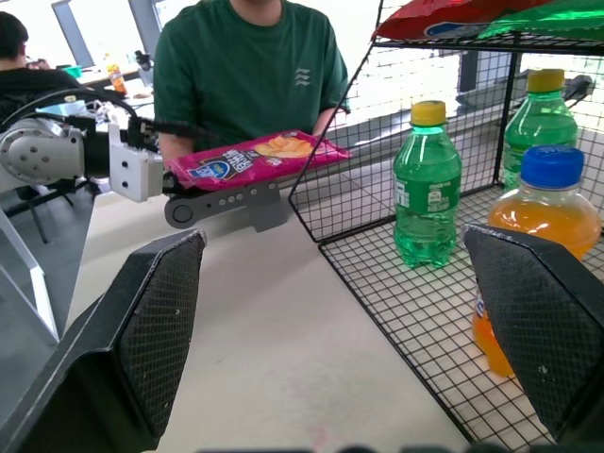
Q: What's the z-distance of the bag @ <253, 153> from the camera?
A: The camera is separated from the bag @ <253, 153> by 50.7 cm.
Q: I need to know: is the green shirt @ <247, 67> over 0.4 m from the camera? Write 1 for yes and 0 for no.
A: 1
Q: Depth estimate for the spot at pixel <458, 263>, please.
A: The spot at pixel <458, 263> lies at roughly 37.9 cm from the camera.
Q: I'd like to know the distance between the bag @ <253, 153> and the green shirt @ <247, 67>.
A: A straight line from the bag @ <253, 153> to the green shirt @ <247, 67> would be 41.0 cm long.
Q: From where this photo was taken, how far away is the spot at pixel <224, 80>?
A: The spot at pixel <224, 80> appears at a camera distance of 82.3 cm.
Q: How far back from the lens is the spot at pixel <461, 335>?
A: The camera is separated from the spot at pixel <461, 335> by 30.1 cm.
